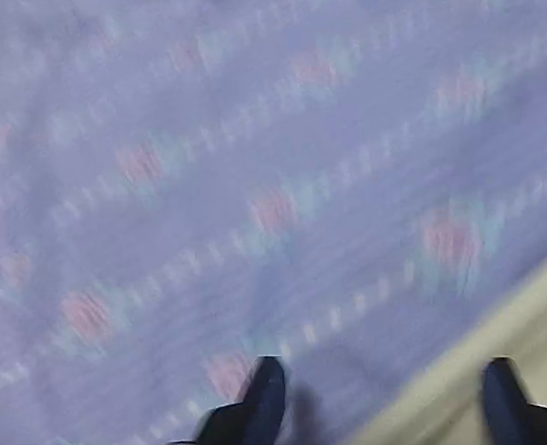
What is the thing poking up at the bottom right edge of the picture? A gripper finger
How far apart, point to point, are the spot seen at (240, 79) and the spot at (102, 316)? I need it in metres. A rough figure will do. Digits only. 0.12
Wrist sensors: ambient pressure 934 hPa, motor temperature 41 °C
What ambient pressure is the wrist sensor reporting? The ambient pressure reads 934 hPa.
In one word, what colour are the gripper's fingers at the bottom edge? Black
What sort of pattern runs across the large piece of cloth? It has slanting rows of small pale dashes with blurry pink, flower-like motifs among them.
